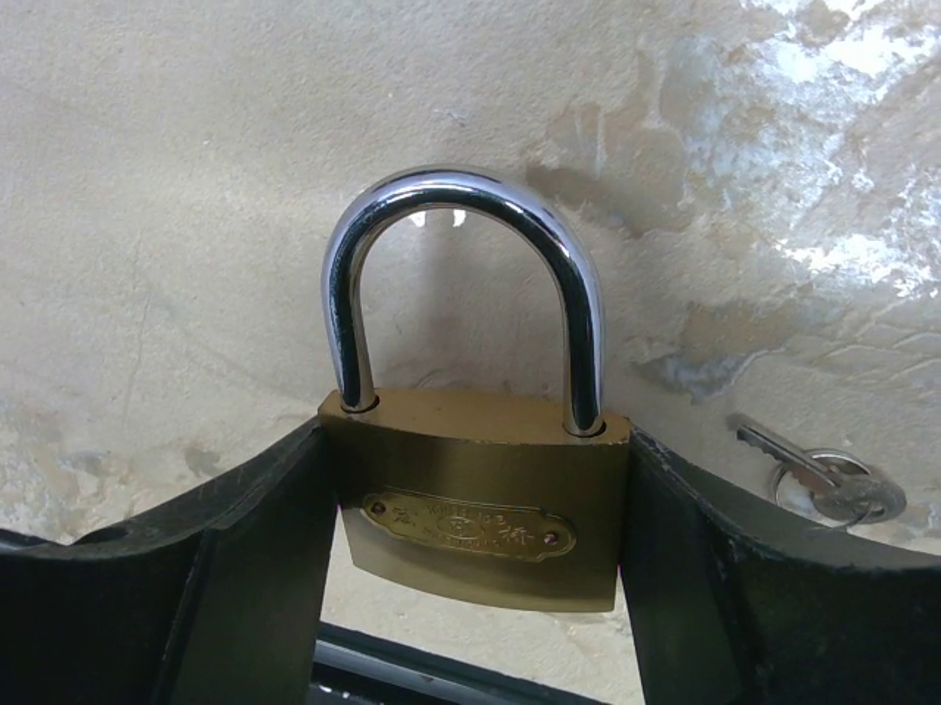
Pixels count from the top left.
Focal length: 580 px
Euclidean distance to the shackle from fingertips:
7.0 cm.
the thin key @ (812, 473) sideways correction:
8.3 cm right.
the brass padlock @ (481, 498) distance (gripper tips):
2.9 cm.
